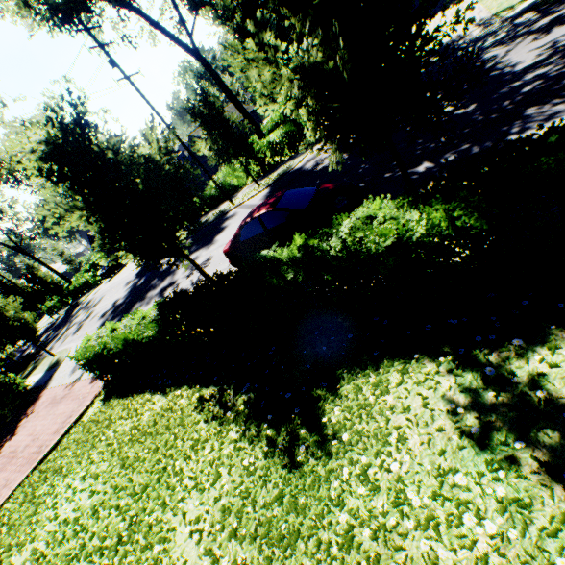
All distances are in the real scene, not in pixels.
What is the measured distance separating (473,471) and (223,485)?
3.38m

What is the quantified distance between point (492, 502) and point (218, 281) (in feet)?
18.9

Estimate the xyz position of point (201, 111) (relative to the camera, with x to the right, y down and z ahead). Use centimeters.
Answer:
(-450, -949, 1705)

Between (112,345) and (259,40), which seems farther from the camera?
(112,345)

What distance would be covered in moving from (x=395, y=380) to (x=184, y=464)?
4.03m

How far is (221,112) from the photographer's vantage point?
16.9 metres

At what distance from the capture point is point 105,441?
813cm

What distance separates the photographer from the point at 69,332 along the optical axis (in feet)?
86.9

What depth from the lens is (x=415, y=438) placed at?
3.55 m

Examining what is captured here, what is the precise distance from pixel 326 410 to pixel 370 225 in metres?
2.96

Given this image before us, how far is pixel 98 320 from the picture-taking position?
73.4 feet

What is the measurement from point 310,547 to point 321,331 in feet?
11.6

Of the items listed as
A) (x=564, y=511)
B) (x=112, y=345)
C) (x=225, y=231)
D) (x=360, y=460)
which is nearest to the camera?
(x=564, y=511)

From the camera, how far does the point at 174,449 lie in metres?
5.99

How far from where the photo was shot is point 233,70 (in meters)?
5.04

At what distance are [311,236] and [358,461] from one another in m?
3.58

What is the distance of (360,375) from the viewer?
4725 mm

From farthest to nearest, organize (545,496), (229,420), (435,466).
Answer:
(229,420), (435,466), (545,496)

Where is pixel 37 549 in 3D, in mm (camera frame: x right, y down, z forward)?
(-4759, 5185, 6028)

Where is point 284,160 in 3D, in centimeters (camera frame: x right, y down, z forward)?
(17, -832, 2093)

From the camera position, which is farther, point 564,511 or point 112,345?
point 112,345

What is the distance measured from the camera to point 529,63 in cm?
912

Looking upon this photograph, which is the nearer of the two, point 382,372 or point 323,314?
point 382,372
